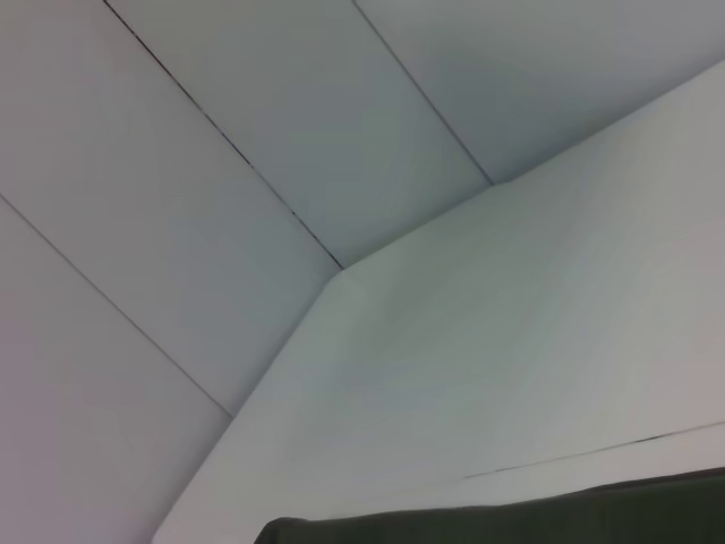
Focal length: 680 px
Prompt: Is the distance from the camera to the point at (528, 305) greater than the distance to the point at (705, 45)? Reply YES or NO.
Response: NO

Prompt: From the camera's viewpoint, is the point at (408, 95) closer in than the point at (696, 416)? Reply YES or NO.
Response: NO

Prompt: the depth at the point at (367, 102)?
Response: 106.0 cm

Prompt: What's the distance from my viewpoint to the point at (87, 150)?
Response: 103.4 cm

Prompt: how far is the point at (696, 416) from the point at (367, 102) in real life
Response: 76.0 cm

Prompt: camera to the point at (159, 415) distance pls
Response: 99.4 cm

Prompt: Can you measure the point at (705, 45) to the point at (528, 305)?
Response: 41.4 cm

Prompt: In the actual world, the point at (87, 150) is how far from the point at (408, 95)?
Response: 48.5 cm

